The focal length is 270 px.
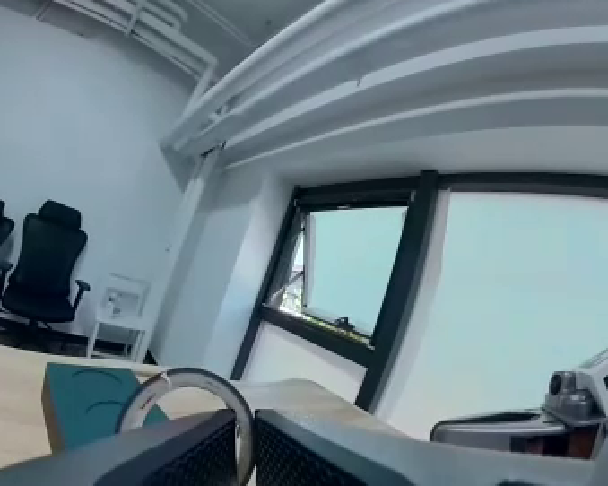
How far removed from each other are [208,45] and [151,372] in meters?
2.817

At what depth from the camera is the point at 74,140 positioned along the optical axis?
5.692ft

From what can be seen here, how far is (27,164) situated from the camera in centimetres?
146.0

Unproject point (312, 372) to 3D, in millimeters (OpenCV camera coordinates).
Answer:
(68, 721, 1426)

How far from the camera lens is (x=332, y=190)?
1.772 metres

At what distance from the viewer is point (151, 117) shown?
87.85 inches

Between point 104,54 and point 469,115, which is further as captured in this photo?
point 104,54

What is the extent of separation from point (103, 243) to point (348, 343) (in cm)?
213.7

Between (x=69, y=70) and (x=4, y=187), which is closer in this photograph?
(x=4, y=187)

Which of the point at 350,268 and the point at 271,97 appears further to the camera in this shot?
the point at 350,268

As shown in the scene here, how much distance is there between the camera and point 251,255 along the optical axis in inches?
69.73

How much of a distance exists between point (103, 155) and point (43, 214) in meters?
0.725

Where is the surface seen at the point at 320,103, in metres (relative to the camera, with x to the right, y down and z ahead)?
(0.106, -0.772, 1.459)

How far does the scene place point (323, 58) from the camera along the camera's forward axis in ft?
3.745

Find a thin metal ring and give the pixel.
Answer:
(191, 373)

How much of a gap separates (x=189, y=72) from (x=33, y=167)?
162.0 centimetres

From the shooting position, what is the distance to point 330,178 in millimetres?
1744

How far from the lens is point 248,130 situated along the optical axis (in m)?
2.011
